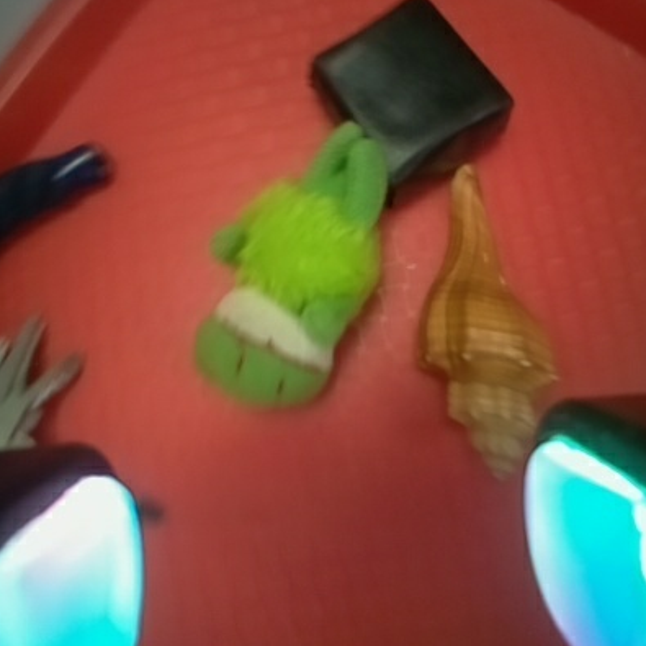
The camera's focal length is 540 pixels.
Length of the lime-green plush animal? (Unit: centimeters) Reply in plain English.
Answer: Roughly 7.6 cm at its longest.
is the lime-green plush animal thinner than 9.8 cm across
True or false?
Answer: true
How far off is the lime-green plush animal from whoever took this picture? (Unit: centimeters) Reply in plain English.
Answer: About 13.5 cm from the camera.
